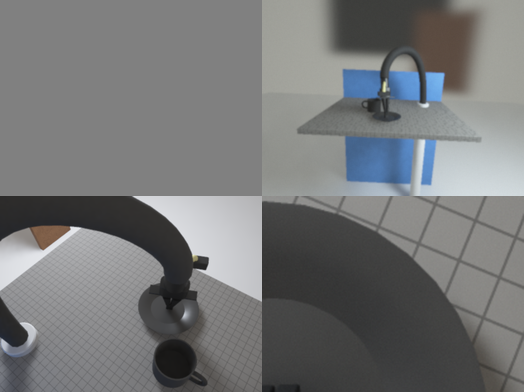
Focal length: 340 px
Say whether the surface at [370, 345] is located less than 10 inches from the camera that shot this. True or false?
true

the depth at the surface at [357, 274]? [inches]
5.2 inches from the camera.

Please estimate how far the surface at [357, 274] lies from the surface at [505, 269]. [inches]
Best guess: 2.5 inches.

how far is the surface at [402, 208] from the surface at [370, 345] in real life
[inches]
Around 2.4 inches, point to point.

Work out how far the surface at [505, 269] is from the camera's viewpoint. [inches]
Its depth is about 5.9 inches.

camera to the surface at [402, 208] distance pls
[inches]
Somewhere near 5.8 inches.

